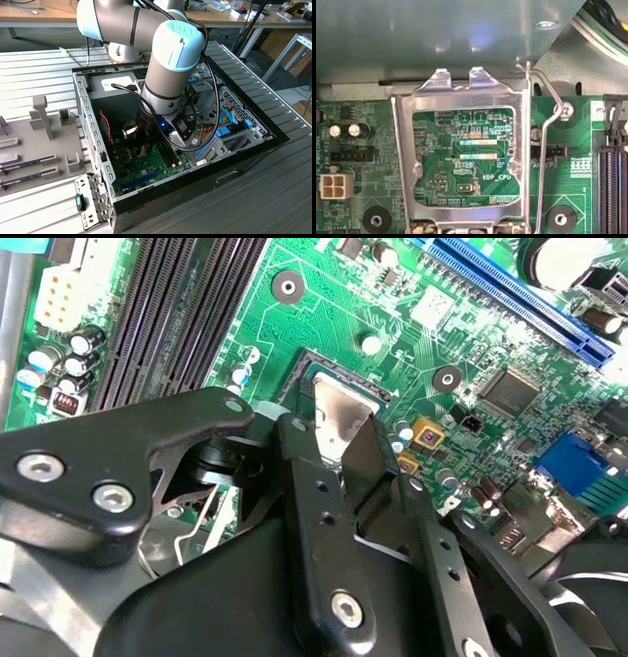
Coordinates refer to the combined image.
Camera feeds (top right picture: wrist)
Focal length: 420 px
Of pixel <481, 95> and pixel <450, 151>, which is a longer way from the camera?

It's pixel <450, 151>.

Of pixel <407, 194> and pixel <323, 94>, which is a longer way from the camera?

It's pixel <323, 94>.

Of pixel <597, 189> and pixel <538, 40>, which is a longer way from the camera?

It's pixel <597, 189>.

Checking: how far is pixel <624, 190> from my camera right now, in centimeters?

16.4 centimeters, roughly.

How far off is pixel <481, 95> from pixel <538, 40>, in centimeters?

~3.3 centimeters

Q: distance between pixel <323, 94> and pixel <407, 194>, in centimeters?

Estimated: 6.0 centimeters.

